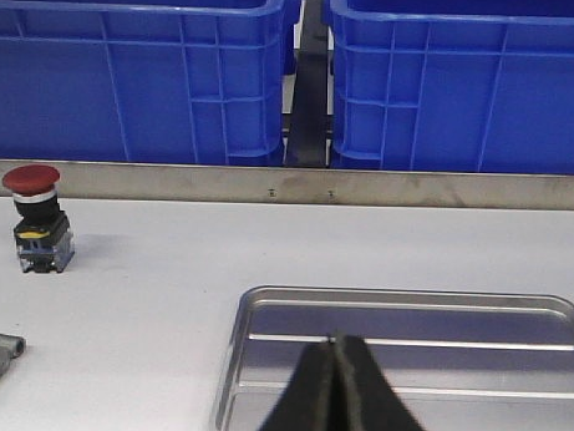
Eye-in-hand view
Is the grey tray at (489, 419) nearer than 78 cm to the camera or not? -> yes
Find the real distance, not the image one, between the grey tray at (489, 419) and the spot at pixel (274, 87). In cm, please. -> 34.5
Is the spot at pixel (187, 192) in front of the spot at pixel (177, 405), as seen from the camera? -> no
